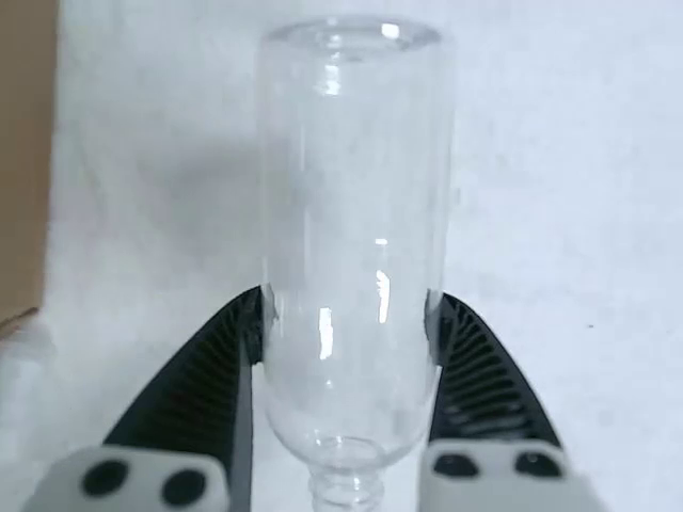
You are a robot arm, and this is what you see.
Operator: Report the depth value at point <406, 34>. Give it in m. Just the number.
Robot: 0.166
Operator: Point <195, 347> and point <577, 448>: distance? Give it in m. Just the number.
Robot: 0.158
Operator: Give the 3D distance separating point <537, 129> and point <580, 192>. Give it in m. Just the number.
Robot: 0.028
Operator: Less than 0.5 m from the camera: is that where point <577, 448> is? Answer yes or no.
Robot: yes
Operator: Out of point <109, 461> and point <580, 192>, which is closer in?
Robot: point <109, 461>
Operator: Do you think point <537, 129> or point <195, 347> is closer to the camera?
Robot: point <195, 347>
